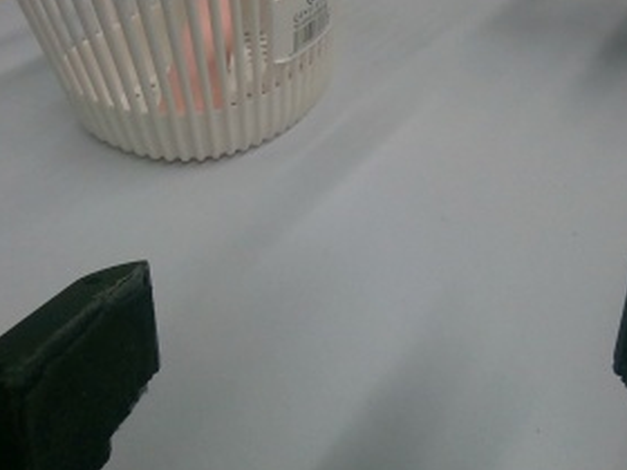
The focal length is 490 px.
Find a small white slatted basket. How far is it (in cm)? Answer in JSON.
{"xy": [186, 90], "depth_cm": 20.0}
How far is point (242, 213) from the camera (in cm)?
22.3
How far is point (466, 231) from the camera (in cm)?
22.4
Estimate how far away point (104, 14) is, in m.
0.175
